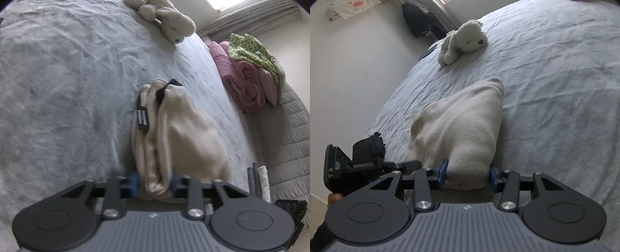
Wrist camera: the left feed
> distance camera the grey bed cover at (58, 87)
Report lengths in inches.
4.9in from the camera.
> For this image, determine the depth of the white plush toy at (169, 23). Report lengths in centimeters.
Roughly 38.5cm.
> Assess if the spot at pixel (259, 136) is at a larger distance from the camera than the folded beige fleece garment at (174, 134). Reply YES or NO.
YES
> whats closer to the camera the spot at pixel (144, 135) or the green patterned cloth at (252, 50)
The spot at pixel (144, 135) is closer to the camera.
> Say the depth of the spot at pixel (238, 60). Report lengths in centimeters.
About 82.9cm.
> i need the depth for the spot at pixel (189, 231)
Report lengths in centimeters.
Looks like 5.0cm.
